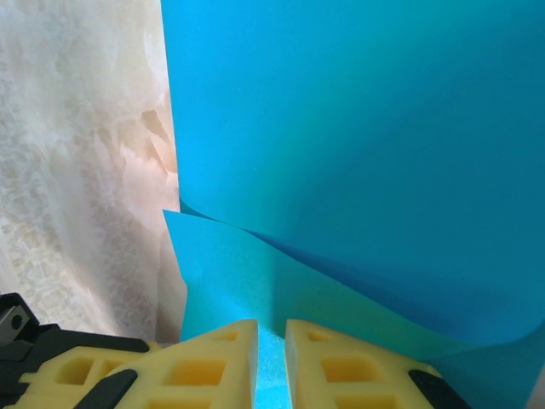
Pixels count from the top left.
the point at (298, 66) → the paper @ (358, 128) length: 0.7 in
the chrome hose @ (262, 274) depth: Not in this picture
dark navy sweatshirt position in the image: Not found
